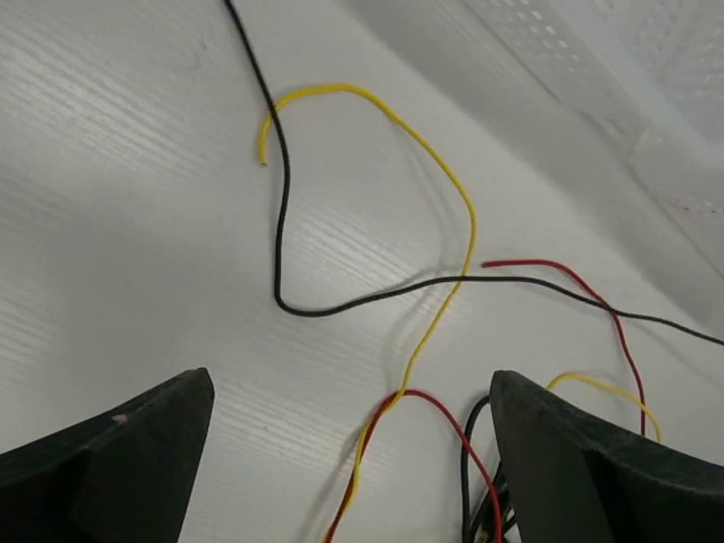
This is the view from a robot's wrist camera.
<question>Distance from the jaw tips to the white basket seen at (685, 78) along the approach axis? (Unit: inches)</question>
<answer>8.3 in</answer>
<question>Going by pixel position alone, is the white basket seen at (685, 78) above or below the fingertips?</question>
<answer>Above</answer>
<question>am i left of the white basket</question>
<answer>Yep</answer>
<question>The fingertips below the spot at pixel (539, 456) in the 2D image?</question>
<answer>Nope</answer>
